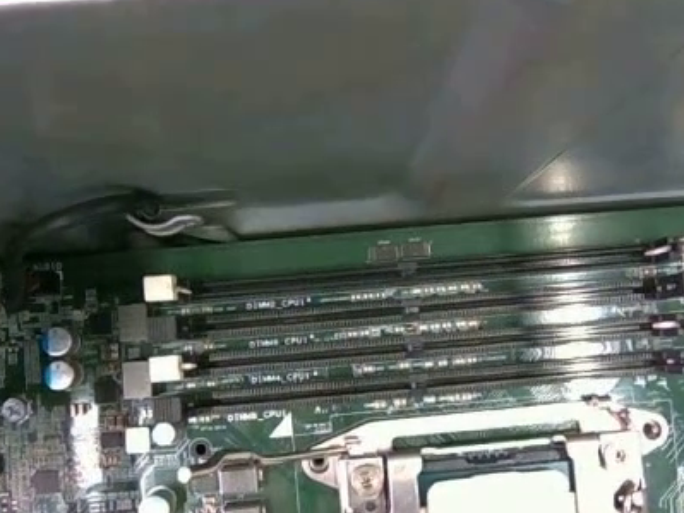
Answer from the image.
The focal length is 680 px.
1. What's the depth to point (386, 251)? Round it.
0.19 metres
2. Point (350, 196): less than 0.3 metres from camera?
yes
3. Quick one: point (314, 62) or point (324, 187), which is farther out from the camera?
point (324, 187)
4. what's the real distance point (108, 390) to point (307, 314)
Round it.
0.06 metres
